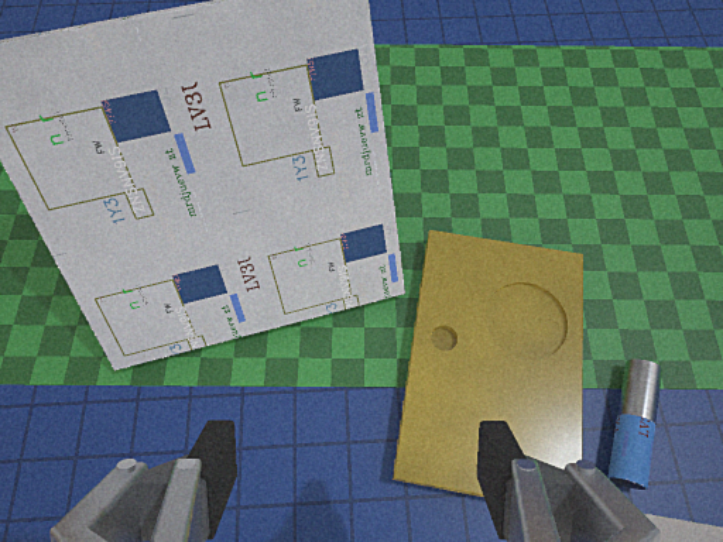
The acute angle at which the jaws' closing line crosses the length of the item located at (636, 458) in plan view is 70°.
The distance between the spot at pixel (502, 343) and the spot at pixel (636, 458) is 9 cm.
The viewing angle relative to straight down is 25°.
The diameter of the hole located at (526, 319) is 5 cm.
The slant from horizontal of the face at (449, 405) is 0°.
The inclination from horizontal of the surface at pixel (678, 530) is 60°.
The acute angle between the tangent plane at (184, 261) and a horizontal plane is 57°.
